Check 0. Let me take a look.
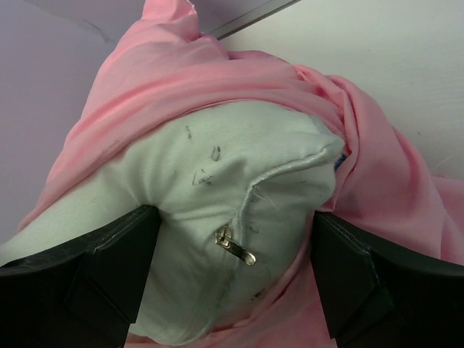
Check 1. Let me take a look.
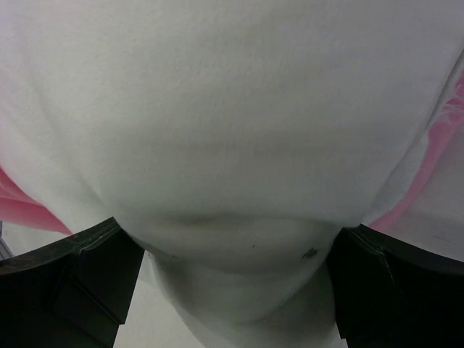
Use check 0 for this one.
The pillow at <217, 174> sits 4.4cm from the gripper's fingertips.
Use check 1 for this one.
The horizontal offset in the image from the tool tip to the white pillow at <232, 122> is 0.4cm right.
